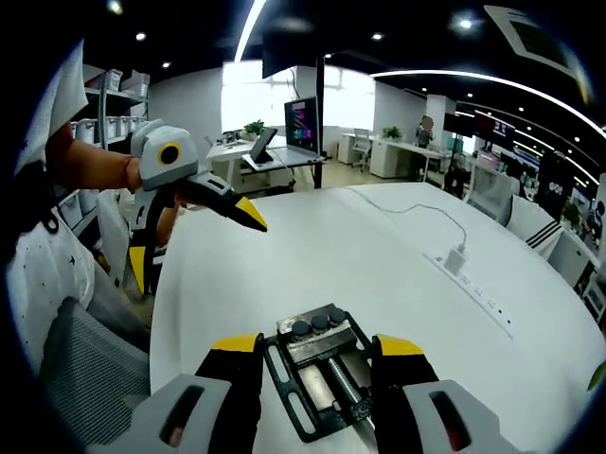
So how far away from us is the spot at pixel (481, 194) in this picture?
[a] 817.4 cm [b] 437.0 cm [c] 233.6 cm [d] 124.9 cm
d
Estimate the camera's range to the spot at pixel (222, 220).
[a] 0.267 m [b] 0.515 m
b
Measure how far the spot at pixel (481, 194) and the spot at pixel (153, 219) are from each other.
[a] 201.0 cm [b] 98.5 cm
a
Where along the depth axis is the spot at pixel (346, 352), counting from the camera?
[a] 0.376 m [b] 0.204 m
b
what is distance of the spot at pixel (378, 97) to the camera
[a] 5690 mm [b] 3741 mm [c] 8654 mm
b
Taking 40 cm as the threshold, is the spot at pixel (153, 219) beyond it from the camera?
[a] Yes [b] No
b
